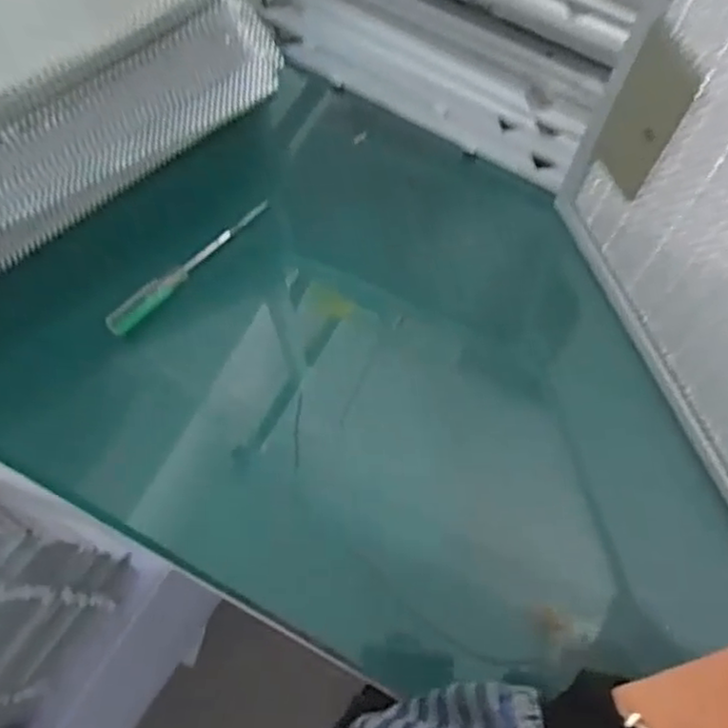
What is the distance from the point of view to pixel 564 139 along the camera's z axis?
0.459m

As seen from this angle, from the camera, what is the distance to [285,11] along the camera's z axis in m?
0.511

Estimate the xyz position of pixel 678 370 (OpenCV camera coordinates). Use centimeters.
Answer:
(17.5, 0.4, 39.0)

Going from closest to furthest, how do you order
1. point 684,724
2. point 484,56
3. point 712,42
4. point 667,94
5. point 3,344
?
point 684,724
point 712,42
point 667,94
point 484,56
point 3,344

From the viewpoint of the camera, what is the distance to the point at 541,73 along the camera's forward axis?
469 mm

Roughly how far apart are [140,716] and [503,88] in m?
1.091

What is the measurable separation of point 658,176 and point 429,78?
0.192 metres

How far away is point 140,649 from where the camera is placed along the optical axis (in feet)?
3.068

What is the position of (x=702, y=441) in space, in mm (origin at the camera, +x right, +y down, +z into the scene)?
(185, 42, 383)

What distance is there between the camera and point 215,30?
0.406 m

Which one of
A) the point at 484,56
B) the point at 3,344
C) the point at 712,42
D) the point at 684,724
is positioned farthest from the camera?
the point at 3,344

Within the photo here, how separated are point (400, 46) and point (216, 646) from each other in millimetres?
1101

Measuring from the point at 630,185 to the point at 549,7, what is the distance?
0.544 ft

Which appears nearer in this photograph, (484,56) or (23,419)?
(484,56)

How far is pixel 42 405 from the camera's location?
0.622 metres

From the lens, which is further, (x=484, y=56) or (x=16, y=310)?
(x=16, y=310)

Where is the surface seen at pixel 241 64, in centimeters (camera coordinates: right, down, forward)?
(-7.7, -18.9, 44.2)

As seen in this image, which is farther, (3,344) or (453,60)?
(3,344)

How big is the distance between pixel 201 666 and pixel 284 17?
1.086m

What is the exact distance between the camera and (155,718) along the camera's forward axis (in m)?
1.168

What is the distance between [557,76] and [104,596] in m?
0.729

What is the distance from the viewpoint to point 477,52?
475 mm

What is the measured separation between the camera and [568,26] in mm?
459
